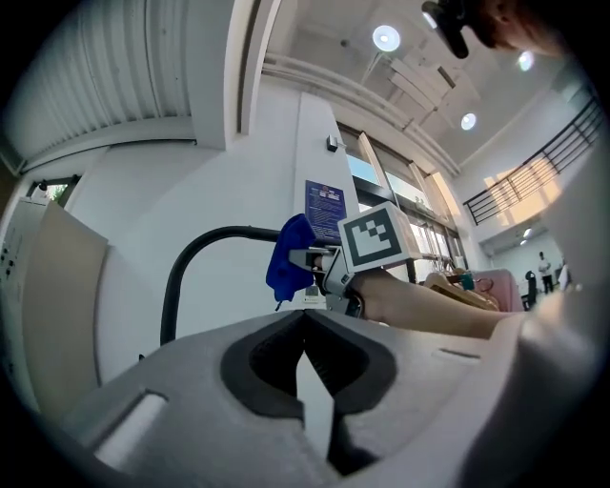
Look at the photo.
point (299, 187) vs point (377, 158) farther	Point (377, 158).
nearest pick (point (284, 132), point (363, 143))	Point (284, 132).
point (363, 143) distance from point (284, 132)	81.4 in.
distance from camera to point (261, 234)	10.4 in.
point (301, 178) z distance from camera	36.8 in.
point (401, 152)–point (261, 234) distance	164.6 in.
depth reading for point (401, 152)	110.9 in.
